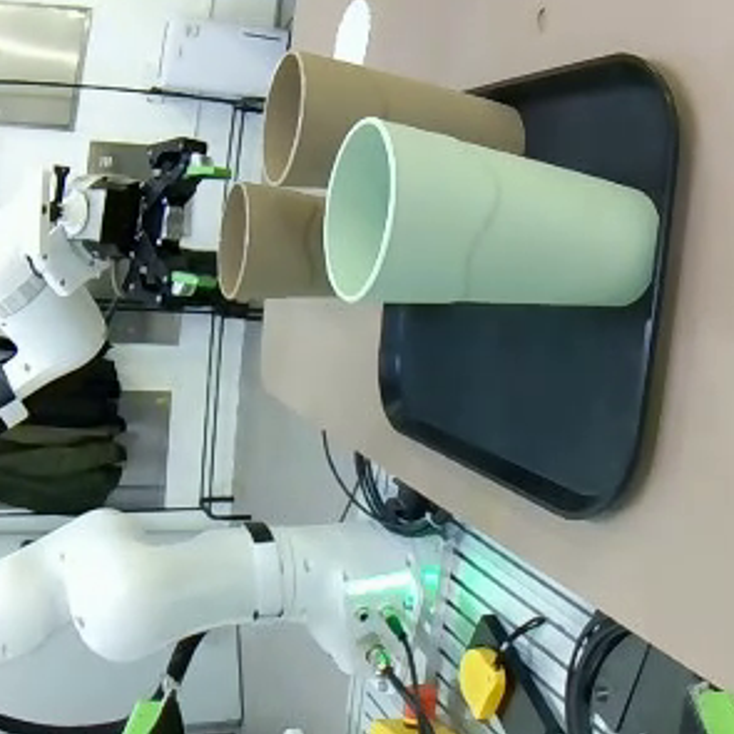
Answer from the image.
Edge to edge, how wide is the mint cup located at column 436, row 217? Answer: approximately 7.3 cm
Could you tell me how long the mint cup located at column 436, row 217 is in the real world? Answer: approximately 17.2 cm
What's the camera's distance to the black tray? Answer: approximately 56.7 cm
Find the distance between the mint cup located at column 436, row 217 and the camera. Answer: approximately 38.2 cm
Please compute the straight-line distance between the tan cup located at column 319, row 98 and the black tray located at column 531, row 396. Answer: approximately 22.6 cm
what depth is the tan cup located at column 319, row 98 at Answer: approximately 49.1 cm
